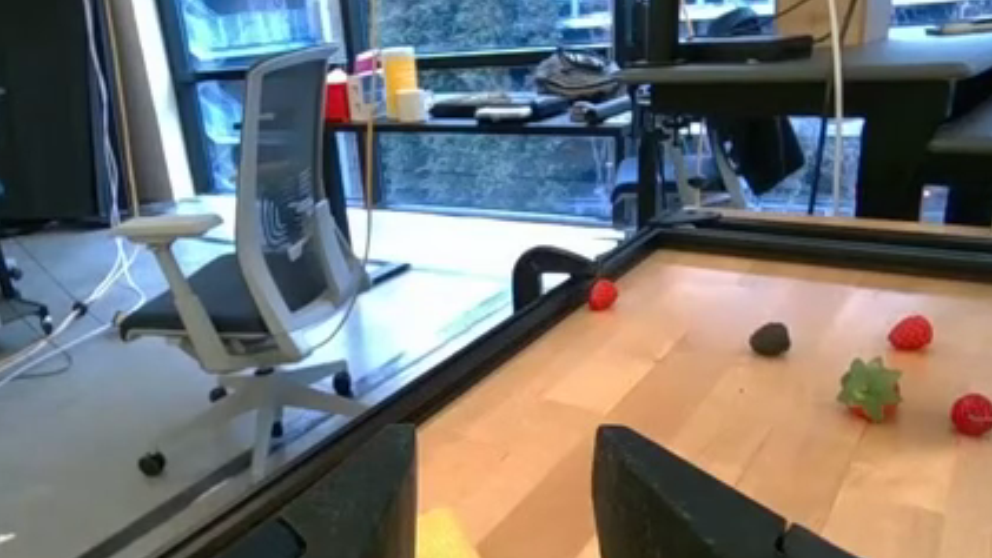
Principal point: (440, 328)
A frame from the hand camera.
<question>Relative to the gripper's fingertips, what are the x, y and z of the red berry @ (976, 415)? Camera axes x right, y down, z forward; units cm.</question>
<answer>(30.0, 3.3, 32.6)</answer>
